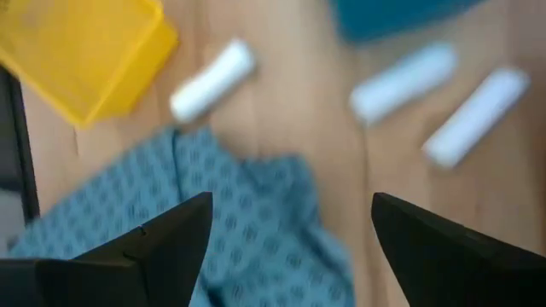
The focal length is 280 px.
The yellow basket @ (86, 49) is the destination. Which way should the white roll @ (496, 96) be pushed: left or right?
Answer:
left
Relative to the yellow basket @ (86, 49), is the blue-green cloth @ (275, 263) on the left or the right in the image?
Answer:
right
For the yellow basket @ (86, 49) to reach the blue-green cloth @ (275, 263), which vertical direction in the image does it need to move?
Answer:
down
Determine whether a 10 cm forward translation of the gripper moves the fingertips beyond the point level with the yellow basket @ (86, 49). Return a boolean.
Answer:
false
In this image, which way should the gripper move vertically to get closer to the white roll? Answer up or down.
Answer:
up
Would the fingertips undershoot the white roll if the gripper advanced 4.6 cm? Return a boolean.
Answer:
true
